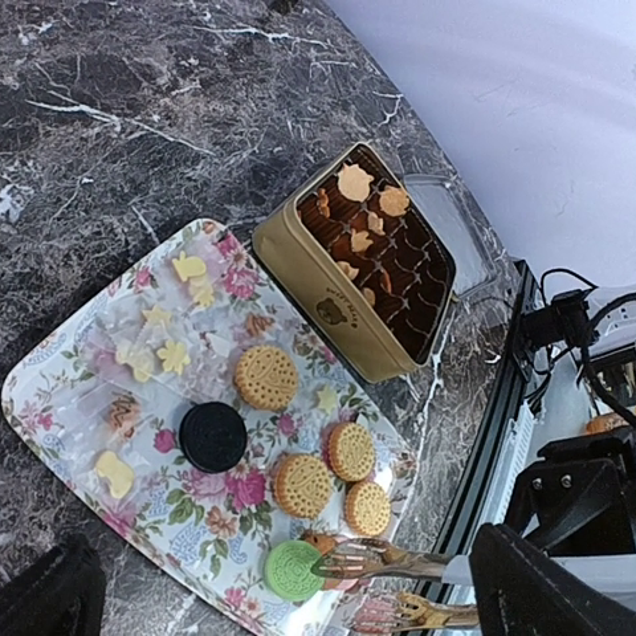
Between the flower-patterned tray located at [208, 529] and the gold tin located at [412, 255], the one farther from the gripper's fingertips is the gold tin.
If the robot picked up the golden cookie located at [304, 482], it would carry it to the gold tin located at [412, 255] by moving it to the right in the frame.
The way the gold tin located at [412, 255] must go, vertically in the frame, to land at the golden cookie is down.
